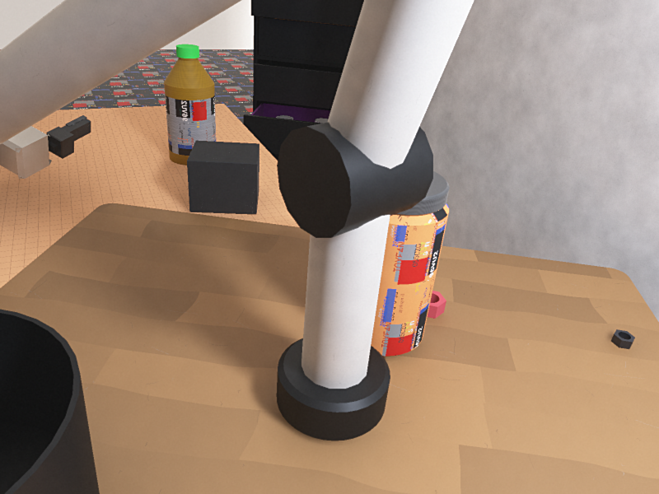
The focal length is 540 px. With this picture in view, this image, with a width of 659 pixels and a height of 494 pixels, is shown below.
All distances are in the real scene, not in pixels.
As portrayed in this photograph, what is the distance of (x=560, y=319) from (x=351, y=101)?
35.5cm

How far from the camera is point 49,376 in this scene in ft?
1.063

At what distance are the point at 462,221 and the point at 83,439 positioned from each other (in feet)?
2.543

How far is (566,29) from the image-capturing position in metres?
0.694

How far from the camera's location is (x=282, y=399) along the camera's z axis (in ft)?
1.230

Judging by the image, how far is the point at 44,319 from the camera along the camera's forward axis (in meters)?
0.457

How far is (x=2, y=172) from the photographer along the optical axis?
707mm

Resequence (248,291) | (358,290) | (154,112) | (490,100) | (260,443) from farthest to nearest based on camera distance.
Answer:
(154,112)
(490,100)
(248,291)
(260,443)
(358,290)

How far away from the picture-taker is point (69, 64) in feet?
1.022

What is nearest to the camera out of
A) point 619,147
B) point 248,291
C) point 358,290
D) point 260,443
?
point 358,290

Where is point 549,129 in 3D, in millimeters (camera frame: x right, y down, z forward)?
(303, -161, 742)

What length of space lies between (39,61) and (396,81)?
214 millimetres

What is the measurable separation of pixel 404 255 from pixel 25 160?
1.503ft

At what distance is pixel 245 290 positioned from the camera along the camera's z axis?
0.517 meters

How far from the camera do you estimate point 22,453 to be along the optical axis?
13.30 inches

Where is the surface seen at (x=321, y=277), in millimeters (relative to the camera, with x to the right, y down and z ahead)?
(-5, 18, 326)

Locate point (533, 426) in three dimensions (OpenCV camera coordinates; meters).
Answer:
(0.149, 0.131, 0.395)

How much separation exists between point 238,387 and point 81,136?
43.5cm

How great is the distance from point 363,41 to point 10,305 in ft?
1.293

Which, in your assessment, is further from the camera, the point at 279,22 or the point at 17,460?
the point at 279,22

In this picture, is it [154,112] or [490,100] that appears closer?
[490,100]

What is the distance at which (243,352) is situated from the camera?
440 millimetres
